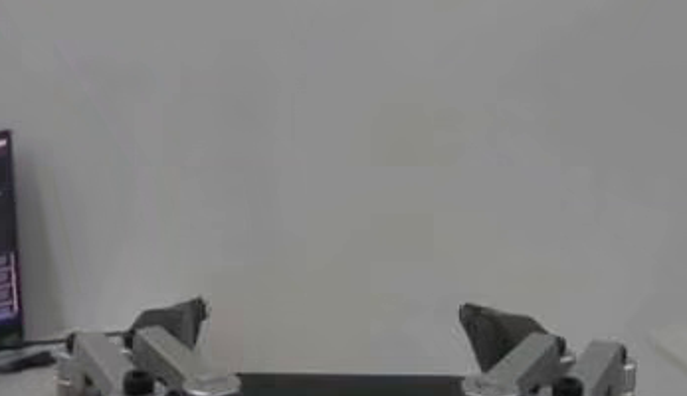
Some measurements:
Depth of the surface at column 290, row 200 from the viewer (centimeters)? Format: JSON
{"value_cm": 74.2}
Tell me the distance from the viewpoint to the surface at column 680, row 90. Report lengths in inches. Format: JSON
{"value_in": 26.4}
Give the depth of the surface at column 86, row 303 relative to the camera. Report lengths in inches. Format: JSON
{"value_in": 30.9}
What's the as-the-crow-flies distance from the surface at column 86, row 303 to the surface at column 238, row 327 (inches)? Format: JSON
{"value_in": 7.7}
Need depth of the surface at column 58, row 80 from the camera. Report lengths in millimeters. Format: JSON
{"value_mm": 790}
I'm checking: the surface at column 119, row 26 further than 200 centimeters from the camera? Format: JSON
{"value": false}
